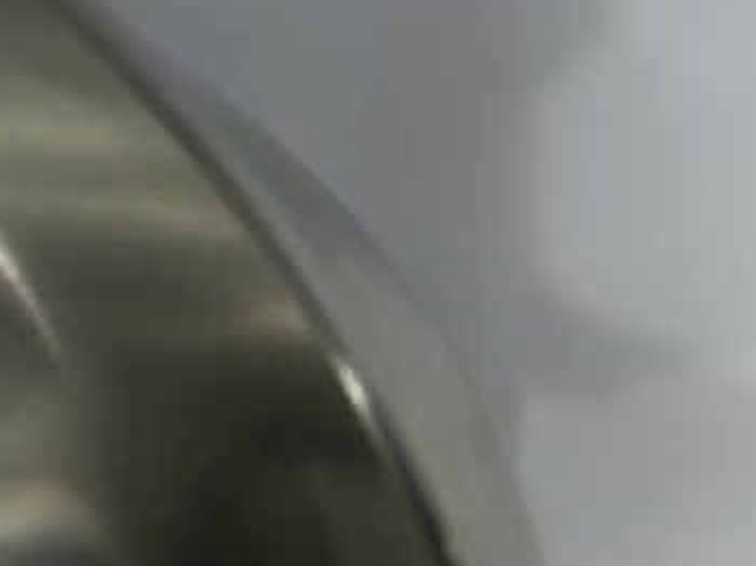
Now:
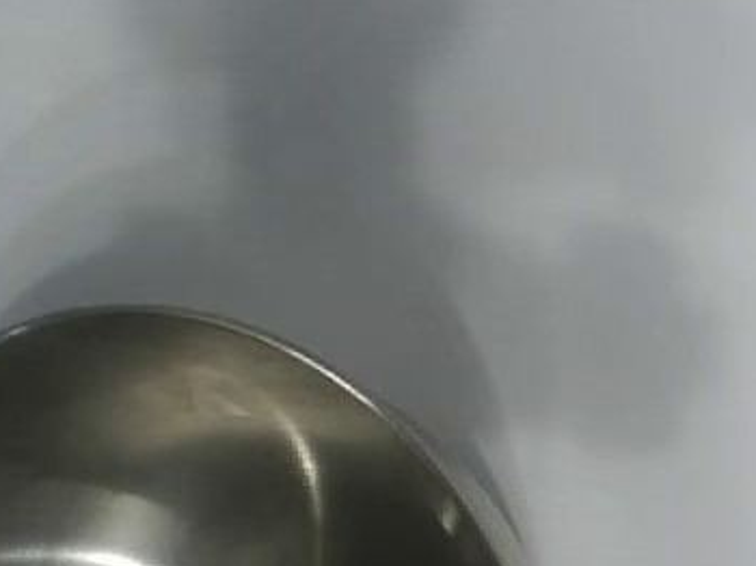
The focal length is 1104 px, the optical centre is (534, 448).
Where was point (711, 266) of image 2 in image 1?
out of view
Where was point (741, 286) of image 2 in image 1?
out of view
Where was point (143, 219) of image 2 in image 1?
out of view
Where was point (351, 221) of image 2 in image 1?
out of view
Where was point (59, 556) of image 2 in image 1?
out of view
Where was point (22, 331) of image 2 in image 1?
out of view
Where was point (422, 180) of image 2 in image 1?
out of view
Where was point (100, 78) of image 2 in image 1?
out of view
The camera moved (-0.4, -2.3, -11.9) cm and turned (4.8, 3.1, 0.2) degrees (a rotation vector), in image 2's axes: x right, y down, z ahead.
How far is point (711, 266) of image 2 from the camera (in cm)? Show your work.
Same point in image 1: out of view, so can't triangulate
Estimated depth ~ 28.2 cm
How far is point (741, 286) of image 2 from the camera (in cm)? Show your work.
Same point in image 1: out of view, so can't triangulate
Estimated depth ~ 28.0 cm
